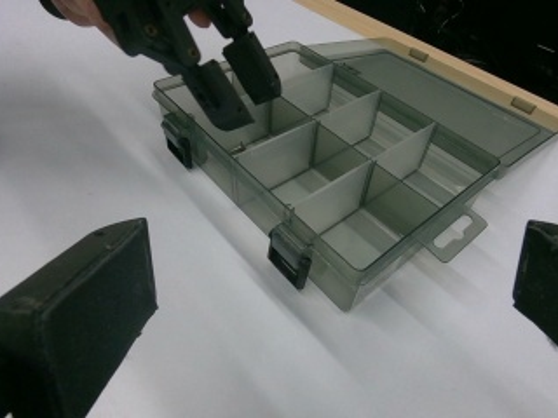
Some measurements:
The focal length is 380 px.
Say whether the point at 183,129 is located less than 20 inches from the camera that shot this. Yep.
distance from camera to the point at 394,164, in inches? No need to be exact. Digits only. 9
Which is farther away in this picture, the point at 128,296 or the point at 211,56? point at 211,56
